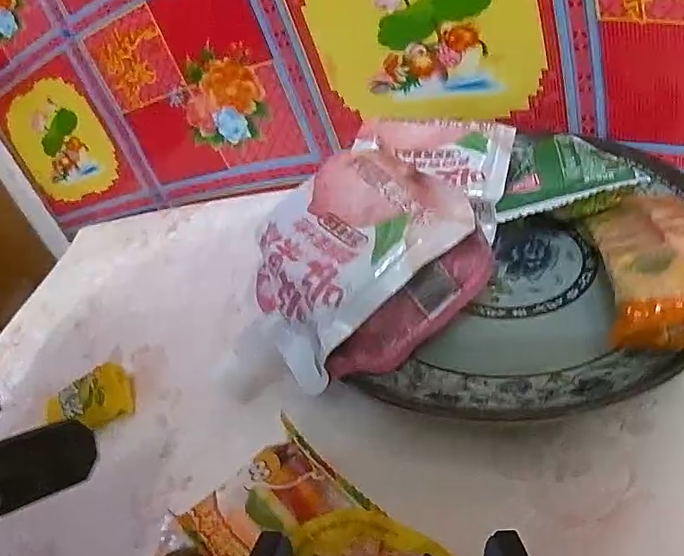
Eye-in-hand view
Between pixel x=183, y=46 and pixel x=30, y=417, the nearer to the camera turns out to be pixel x=30, y=417.
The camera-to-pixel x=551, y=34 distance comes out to 21.5 cm.
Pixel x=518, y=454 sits 14.2 cm from the camera.
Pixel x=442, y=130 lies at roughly 22.9 cm from the camera.
